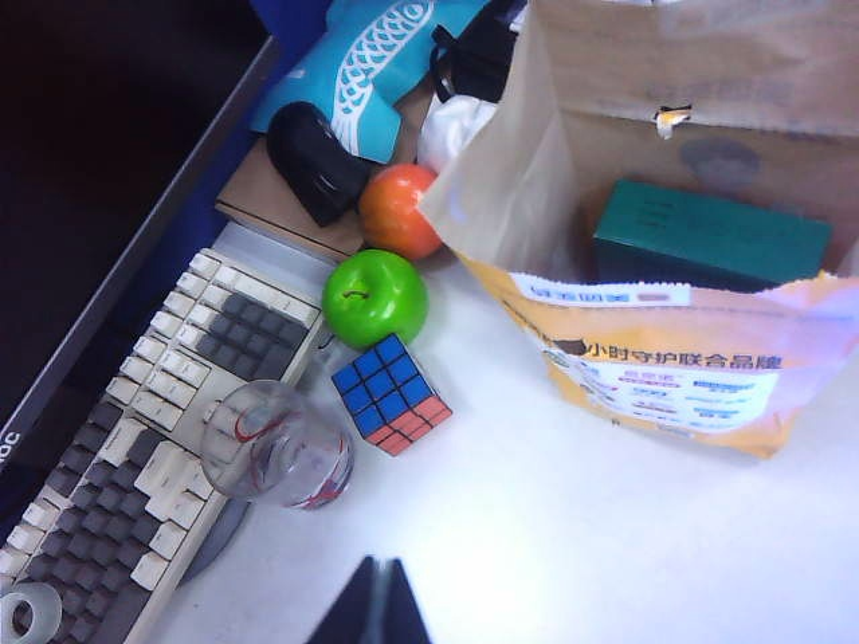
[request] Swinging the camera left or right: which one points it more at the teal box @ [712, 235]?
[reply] Right
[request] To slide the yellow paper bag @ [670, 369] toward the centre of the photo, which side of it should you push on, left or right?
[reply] Right
